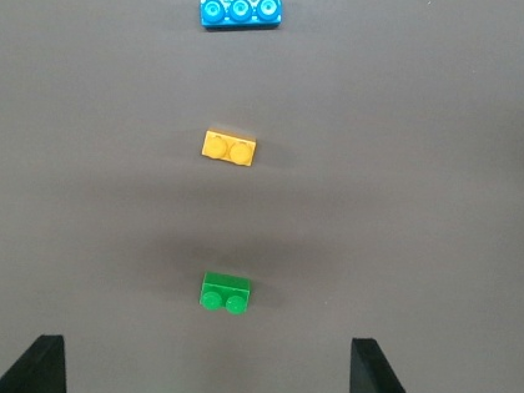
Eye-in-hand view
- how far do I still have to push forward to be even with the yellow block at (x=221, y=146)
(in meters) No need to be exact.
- 0.44 meters
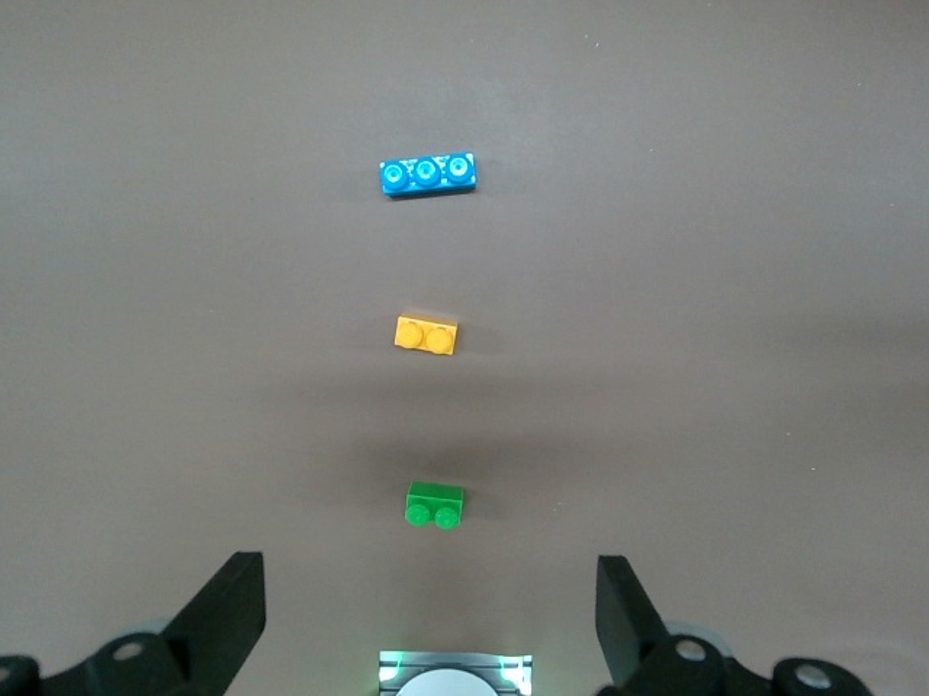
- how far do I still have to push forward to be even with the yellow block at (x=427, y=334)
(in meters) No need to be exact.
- 0.44 meters
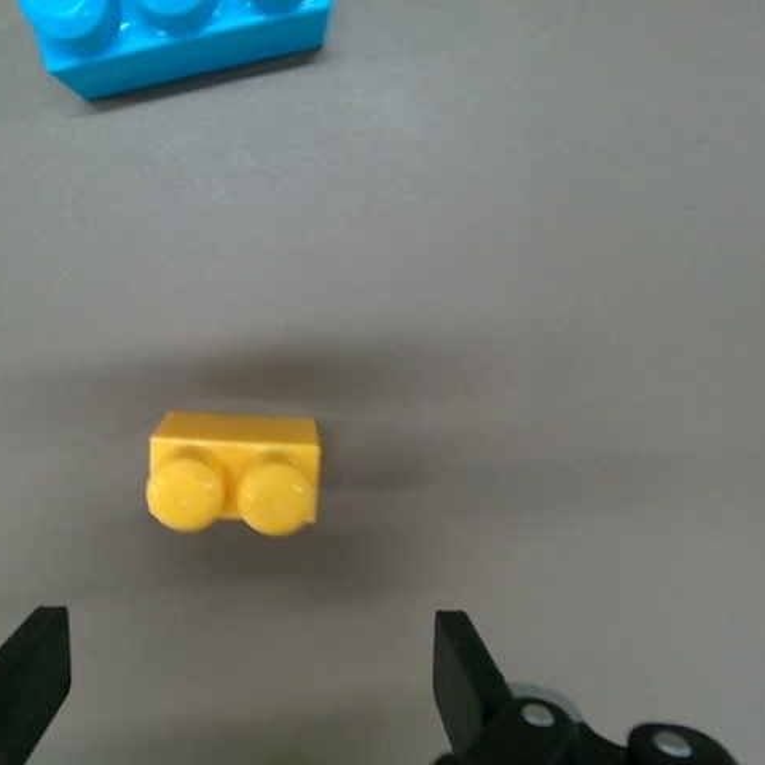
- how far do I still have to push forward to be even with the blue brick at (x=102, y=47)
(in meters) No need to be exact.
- 0.04 meters
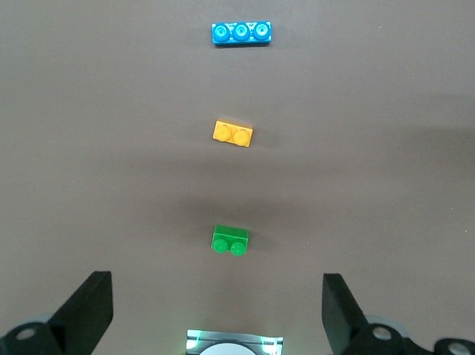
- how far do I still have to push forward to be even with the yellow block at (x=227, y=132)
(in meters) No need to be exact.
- 0.44 meters
